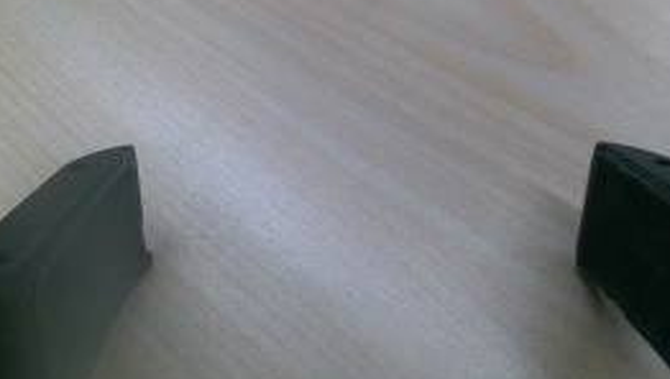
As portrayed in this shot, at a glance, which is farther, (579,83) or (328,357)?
(579,83)

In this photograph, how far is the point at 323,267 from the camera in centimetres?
10.2

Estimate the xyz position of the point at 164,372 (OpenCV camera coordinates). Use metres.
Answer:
(-0.028, 0.030, 0.094)

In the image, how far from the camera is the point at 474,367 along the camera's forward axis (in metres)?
0.098

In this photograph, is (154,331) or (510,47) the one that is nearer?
(154,331)

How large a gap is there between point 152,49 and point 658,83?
0.374 ft

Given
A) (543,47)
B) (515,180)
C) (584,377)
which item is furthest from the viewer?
(543,47)

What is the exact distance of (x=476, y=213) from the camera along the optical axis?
0.110 metres

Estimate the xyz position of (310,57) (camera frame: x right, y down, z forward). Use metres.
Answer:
(-0.005, -0.030, 0.123)

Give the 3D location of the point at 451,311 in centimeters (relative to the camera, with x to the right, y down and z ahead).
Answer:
(2.1, 2.1, 10.2)

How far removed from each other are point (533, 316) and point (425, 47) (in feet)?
0.209

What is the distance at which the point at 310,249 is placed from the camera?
0.104 metres

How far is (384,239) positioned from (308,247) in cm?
1.4

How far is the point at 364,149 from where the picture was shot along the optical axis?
0.113 m

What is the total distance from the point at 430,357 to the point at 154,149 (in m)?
0.066

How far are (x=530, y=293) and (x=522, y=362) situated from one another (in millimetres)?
11

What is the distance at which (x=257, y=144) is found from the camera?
0.369ft

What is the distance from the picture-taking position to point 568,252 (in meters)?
0.096

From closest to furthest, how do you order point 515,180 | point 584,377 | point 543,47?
point 584,377 → point 515,180 → point 543,47

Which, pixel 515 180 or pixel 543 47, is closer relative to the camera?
pixel 515 180

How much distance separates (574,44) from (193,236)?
0.096 meters

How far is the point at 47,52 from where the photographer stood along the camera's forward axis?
119 millimetres

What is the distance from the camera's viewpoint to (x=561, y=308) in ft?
0.302
